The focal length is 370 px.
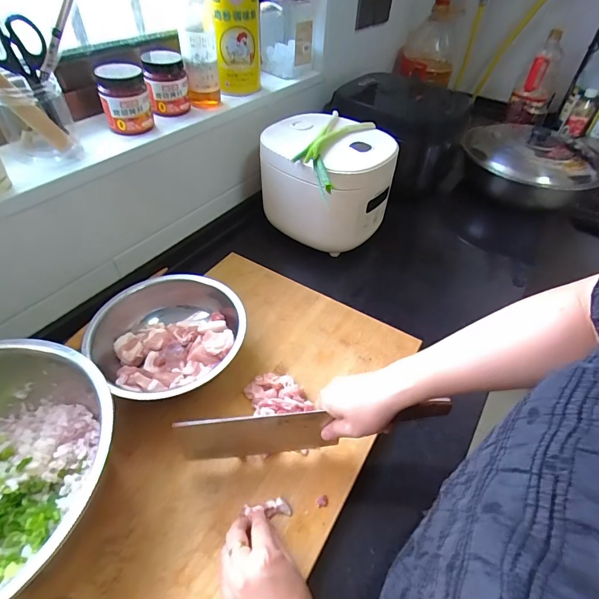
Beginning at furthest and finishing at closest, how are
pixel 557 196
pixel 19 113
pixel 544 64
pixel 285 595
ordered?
pixel 544 64 > pixel 557 196 > pixel 19 113 > pixel 285 595

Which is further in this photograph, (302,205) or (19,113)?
(302,205)

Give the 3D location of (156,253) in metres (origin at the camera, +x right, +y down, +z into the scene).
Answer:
(-0.260, -0.085, 0.689)

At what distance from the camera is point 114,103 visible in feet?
1.792

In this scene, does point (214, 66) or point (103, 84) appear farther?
point (214, 66)

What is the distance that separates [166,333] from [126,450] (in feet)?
0.514

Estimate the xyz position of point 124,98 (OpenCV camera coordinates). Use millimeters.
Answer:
(-254, -294, 539)

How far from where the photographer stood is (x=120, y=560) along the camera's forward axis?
1.291 feet

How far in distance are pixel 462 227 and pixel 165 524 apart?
34.50 inches

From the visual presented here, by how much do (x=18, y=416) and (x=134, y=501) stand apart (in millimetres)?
187

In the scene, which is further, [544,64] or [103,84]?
[544,64]

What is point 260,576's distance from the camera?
32.6 cm

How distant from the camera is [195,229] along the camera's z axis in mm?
731

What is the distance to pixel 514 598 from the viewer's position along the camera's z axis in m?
0.151

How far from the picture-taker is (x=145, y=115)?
1.869ft

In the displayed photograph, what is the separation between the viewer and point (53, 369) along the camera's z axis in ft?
1.488

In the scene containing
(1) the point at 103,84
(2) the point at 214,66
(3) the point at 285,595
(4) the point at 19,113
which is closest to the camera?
(3) the point at 285,595

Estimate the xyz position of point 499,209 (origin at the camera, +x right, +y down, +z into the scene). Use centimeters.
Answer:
(47.2, -21.4, 85.8)

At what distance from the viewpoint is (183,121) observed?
60.5 centimetres

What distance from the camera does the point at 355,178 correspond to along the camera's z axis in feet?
1.918

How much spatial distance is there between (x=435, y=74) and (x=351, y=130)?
0.616 m

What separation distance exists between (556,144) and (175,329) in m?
0.920

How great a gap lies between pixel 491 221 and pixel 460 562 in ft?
2.798
